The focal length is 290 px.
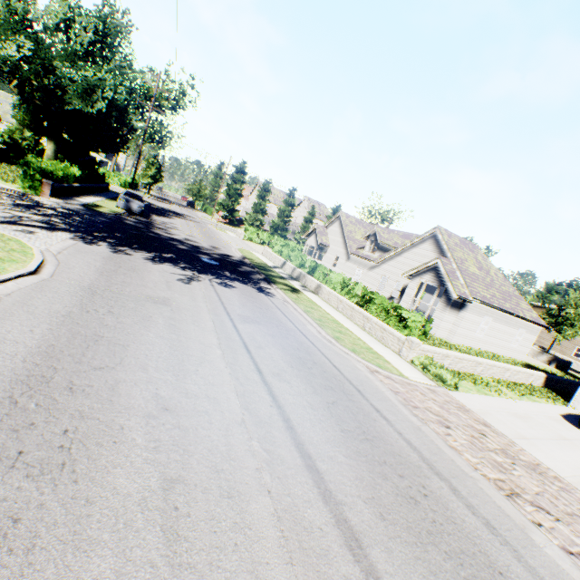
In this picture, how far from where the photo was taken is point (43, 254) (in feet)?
28.1

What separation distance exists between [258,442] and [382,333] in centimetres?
975

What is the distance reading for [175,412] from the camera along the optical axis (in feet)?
14.6

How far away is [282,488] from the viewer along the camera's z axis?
3.86 meters

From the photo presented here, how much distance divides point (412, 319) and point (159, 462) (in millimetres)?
11260

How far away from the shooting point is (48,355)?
4617mm

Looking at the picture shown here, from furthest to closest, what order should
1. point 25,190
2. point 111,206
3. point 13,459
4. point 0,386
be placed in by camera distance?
point 111,206
point 25,190
point 0,386
point 13,459

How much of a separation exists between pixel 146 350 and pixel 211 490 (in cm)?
323

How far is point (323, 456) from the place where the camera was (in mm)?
4719

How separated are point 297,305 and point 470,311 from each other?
14.0m

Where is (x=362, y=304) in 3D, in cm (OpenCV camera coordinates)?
(400, 82, 1588)

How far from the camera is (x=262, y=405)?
543cm

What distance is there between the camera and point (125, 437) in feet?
12.2

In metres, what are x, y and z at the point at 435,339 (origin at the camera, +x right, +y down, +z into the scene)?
(9.35, 3.17, 18.64)

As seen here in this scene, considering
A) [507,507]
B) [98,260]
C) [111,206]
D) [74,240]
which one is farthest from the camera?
[111,206]

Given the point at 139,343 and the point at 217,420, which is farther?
the point at 139,343

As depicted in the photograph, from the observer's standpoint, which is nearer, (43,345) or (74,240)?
(43,345)

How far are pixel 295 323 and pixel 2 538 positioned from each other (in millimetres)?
9343

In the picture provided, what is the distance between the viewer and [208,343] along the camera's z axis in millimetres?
6992

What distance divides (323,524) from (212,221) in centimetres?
5162

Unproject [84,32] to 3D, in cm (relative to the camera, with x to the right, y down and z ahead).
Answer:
(-1577, -1981, 2228)

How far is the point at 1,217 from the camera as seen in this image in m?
10.3
